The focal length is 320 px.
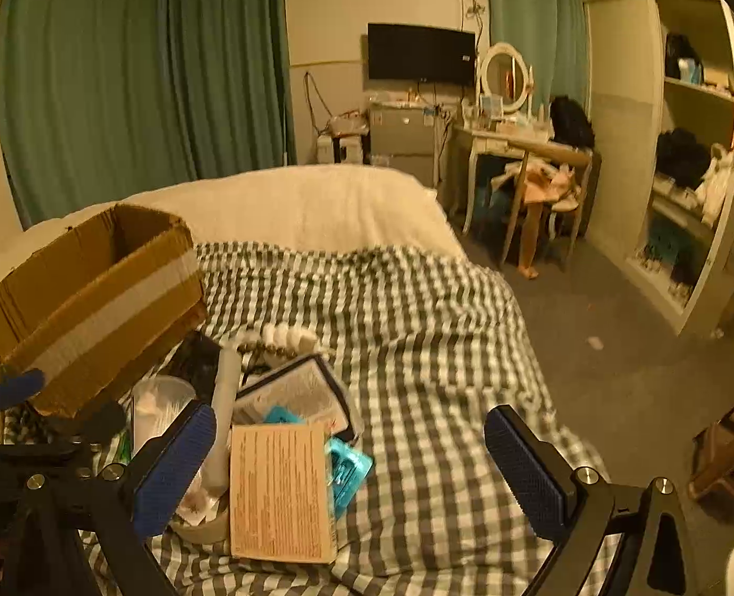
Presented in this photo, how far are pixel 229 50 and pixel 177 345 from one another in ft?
8.007

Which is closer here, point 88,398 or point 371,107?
point 88,398

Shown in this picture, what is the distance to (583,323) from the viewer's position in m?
1.376

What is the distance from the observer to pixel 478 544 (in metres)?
0.166

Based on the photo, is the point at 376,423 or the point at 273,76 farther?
the point at 273,76

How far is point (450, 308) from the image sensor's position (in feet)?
1.257

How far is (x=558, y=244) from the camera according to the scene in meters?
2.021

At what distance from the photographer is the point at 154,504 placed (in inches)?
2.21

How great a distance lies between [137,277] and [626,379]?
167.0 cm

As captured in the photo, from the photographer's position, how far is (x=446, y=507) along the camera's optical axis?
0.617 ft

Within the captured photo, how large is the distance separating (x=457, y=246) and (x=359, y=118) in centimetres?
175.1

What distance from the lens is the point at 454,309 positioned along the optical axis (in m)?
0.383

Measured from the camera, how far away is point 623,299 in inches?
59.76

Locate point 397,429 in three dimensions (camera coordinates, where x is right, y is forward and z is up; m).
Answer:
(0.027, 0.268, -0.115)

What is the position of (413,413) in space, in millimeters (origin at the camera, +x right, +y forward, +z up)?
(44, 286, -107)

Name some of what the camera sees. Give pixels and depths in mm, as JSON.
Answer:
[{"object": "white bed", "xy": [311, 206], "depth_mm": 580}, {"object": "teal packet", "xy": [350, 470], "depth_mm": 228}, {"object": "dark-edged case", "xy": [300, 387], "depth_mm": 263}, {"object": "grey tube", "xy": [224, 410], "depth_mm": 249}, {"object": "checked blanket", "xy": [431, 379], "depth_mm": 318}, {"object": "tan printed booklet", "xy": [277, 491], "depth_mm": 188}]

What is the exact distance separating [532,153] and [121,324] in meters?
1.755

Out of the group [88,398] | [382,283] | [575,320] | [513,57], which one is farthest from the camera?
[513,57]
